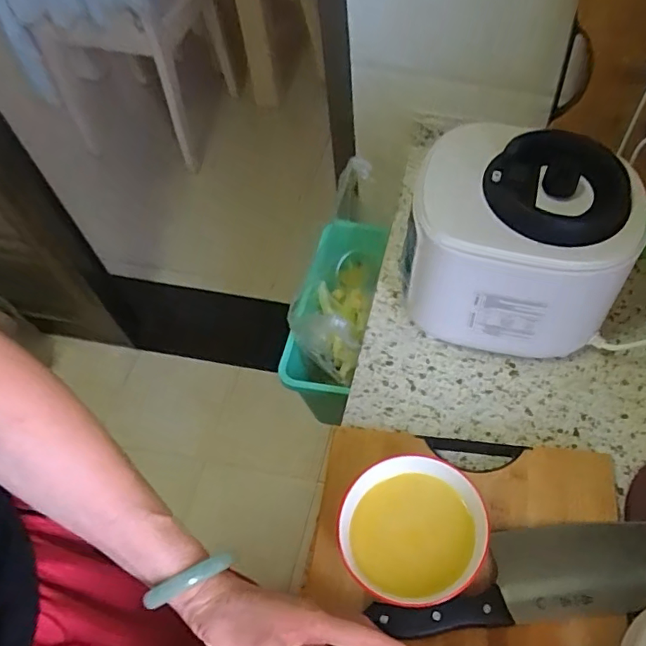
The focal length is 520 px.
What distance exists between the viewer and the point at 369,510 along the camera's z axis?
0.433 m

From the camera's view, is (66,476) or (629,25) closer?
(66,476)

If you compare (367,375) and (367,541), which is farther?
(367,375)

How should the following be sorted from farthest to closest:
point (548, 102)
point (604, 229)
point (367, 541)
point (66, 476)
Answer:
point (548, 102) → point (604, 229) → point (367, 541) → point (66, 476)

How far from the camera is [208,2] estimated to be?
2.077 metres

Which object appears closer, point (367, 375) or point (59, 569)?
point (59, 569)

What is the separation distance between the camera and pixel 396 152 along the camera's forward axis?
847mm

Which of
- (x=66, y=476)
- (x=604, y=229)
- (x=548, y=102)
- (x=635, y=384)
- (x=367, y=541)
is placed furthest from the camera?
(x=548, y=102)

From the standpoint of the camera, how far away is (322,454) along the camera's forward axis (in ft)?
4.369

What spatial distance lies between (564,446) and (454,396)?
0.437ft

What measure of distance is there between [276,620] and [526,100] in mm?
722

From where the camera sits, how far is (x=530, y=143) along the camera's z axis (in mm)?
538

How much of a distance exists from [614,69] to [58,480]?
711 millimetres

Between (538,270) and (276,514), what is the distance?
1040mm

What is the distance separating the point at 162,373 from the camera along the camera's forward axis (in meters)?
1.526

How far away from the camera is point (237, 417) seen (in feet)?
4.689

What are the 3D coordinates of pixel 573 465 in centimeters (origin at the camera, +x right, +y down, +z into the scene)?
(25.8, 14.7, 48.7)

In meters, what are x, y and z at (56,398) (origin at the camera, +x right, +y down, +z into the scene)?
(-0.170, 0.056, 0.382)

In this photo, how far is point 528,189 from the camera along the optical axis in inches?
20.27

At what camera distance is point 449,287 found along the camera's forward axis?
0.540 metres

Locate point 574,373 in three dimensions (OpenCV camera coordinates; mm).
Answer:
(296, 60, 572)

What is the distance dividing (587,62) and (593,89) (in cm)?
3.5

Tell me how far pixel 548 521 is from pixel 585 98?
0.529m
